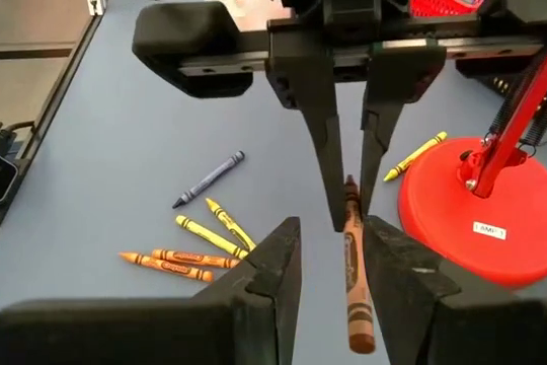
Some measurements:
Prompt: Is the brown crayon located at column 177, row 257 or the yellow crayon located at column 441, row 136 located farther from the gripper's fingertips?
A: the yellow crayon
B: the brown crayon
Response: A

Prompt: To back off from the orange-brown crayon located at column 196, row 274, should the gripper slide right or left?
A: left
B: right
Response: B

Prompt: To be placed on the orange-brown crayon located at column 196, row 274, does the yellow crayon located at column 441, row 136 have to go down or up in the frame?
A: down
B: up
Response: A

